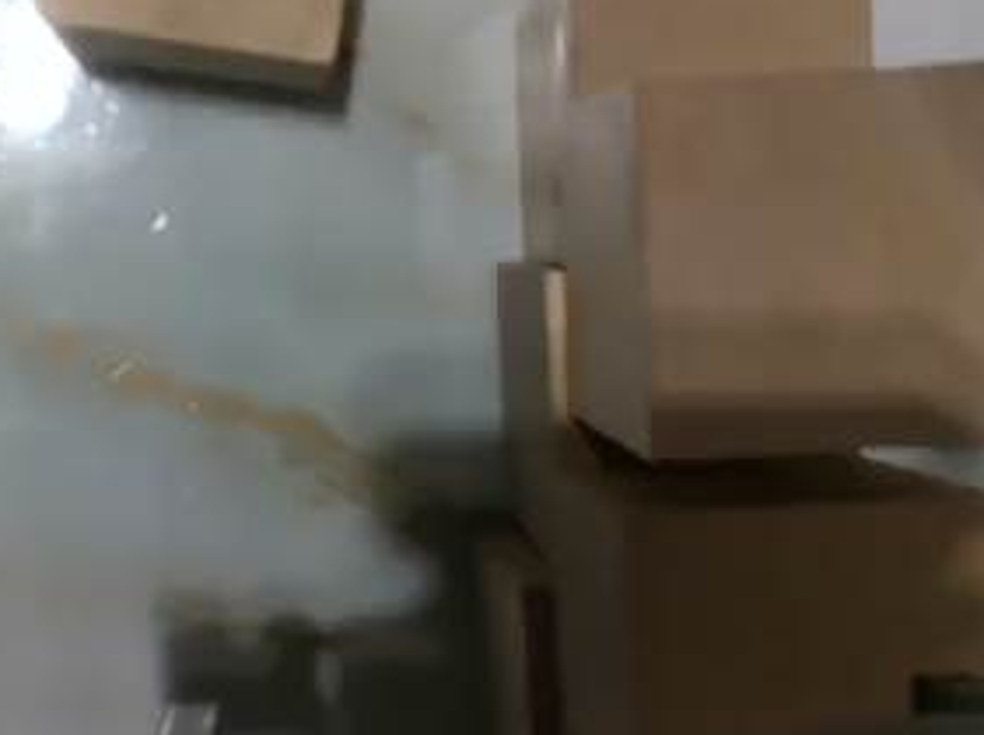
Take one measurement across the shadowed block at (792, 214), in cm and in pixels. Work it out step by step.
True size ≈ 5.9 cm
Opposite edges: (785, 73), (804, 454)
Apparent size = √((804 − 785)² + (454 − 73)²) = 381 px
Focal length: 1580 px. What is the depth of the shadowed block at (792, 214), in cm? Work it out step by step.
Depth = focal length × true size ÷ apparent size = 1580 × 5.9 ÷ 381 = 24.5 cm
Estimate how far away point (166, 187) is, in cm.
35.7
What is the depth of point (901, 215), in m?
0.244
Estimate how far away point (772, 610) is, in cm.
25.5
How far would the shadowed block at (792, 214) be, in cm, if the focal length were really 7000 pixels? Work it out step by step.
Depth = focal length × true size ÷ apparent size = 7000 × 5.9 ÷ 381 = 108.4 cm
